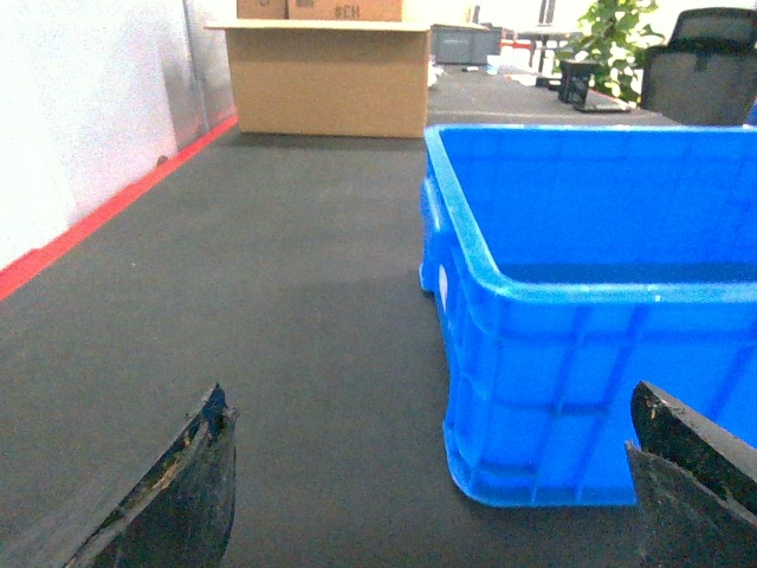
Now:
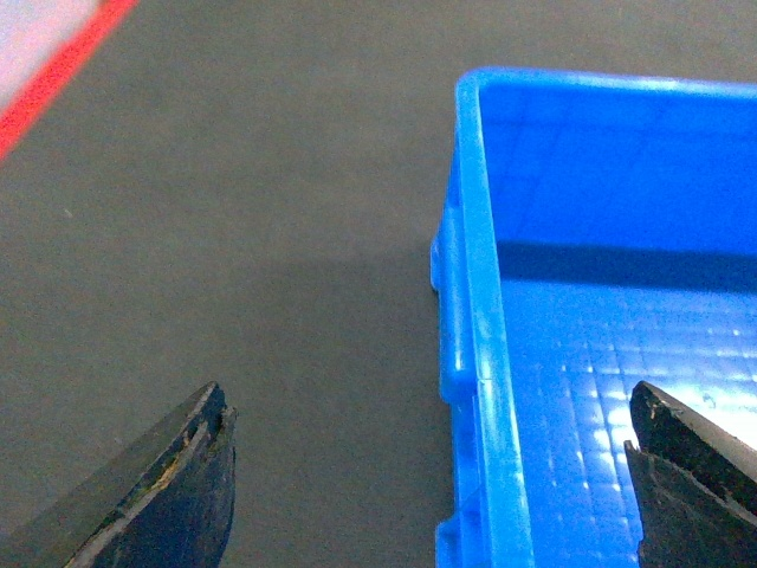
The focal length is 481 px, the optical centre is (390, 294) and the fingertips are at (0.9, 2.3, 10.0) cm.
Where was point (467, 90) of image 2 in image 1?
[433, 133]
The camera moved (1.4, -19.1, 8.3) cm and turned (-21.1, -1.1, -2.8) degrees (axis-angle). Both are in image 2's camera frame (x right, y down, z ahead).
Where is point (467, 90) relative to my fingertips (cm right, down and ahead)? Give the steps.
Match in image 1: (433, 133)
Lens distortion: small
Without the rotation = (433, 133) rotated by (21.1, 1.1, 2.8) degrees = (468, -101)
Shift in y = -101 - 90 = -191 px
Pixels from centre = -101 - 294 = -395 px
Depth = (focal length × move down - pixels from centre × move ahead) / shift = (481 × (-19.1) - (-395) × 8.3) / (-191) = (-9187.1 - (-3278.5)) / (-191) = -5908.6 / (-191) = 30.9 cm
Right of the camera = (x - centre x) × depth / focal length = (467 - 390) × 30.9 / 481 = 4.9 cm
Down from the camera = (y - centre y) × depth / focal length = (90 - 294) × 30.9 / 481 = -13.1 cm
From the fingertips = (right, down, depth) - fingertips = (4.9, -13.1, 30.9) - (0.9, 2.3, 10.0) = (4.0, -15.4, 20.9) cm
Between the fingers? no
